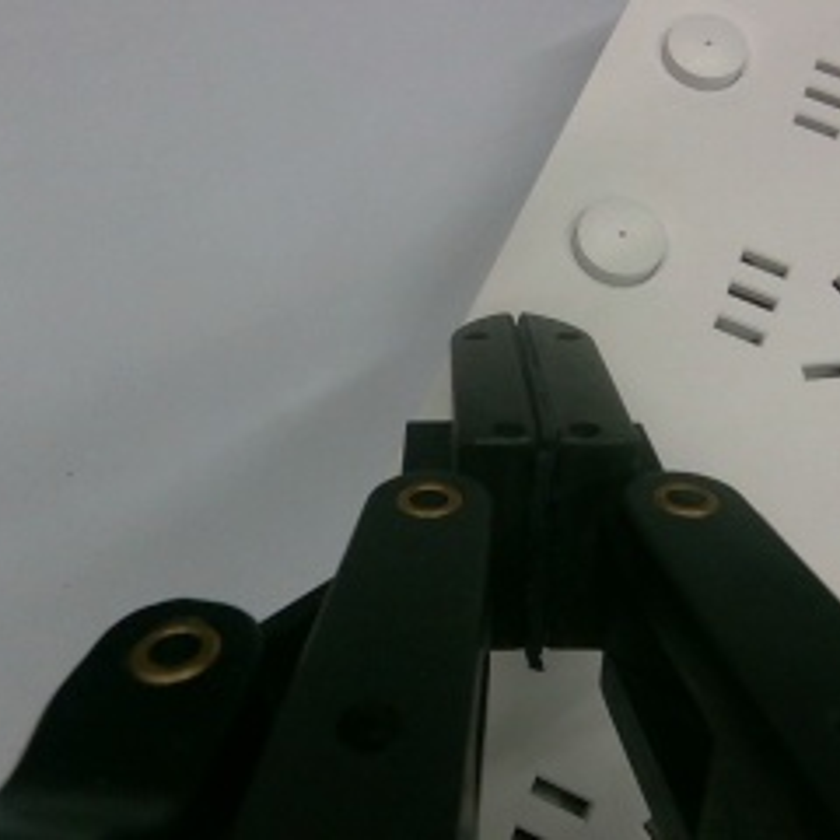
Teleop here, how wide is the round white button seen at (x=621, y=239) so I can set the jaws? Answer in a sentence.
A gripper closing on the round white button seen at (x=621, y=239) needs an opening of about 1.5 cm.
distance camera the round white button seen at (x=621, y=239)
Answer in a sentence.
The photo places the round white button seen at (x=621, y=239) at a depth of 12.1 cm.
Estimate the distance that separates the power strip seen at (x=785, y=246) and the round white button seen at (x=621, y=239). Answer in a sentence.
A string stretched from the power strip seen at (x=785, y=246) to the round white button seen at (x=621, y=239) would measure 2.7 cm.
